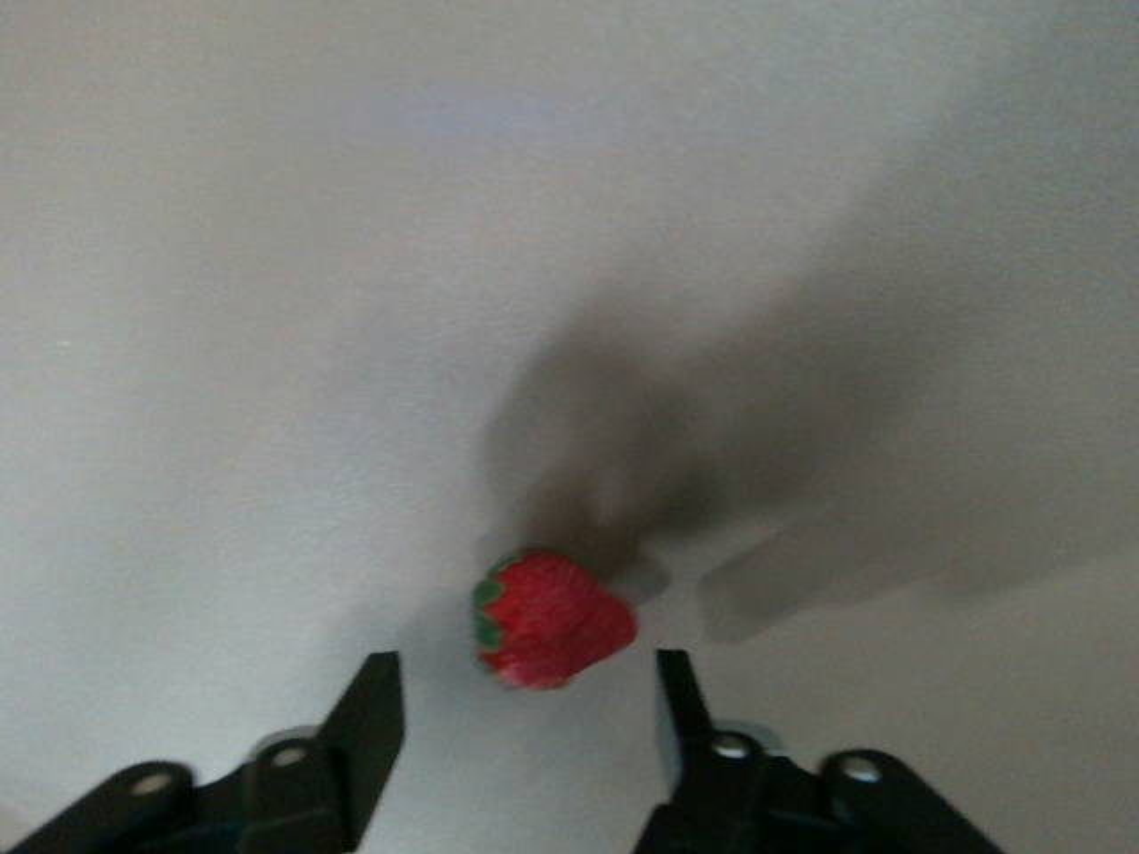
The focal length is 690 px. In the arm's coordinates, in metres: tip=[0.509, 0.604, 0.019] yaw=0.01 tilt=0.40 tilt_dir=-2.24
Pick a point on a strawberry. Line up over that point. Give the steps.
Strawberry: at (554, 620)
Where the gripper would land: (528, 680)
Offset right in the image: about 0.006 m
Offset up in the image: about 0.017 m
Image right, in the arm's axes = (cos(yaw), sin(yaw)) = (cos(0.01), sin(0.01)) = (1.000, 0.010)
Image up, in the arm's axes = (-sin(yaw), cos(yaw)) = (-0.010, 1.000)
Move = offset right * image right + offset up * image up = 0.006 * (1.000, 0.010) + 0.017 * (-0.010, 1.000) = (0.006, 0.017) m
Target = tip + move = (0.509, 0.604) + (0.006, 0.017) = (0.515, 0.621) m
Length of the move = sqrt(0.006^2 + 0.017^2) = 0.018 m
Lined up before moving (within 0.02 m)? 0.018 < 0.02, so yes
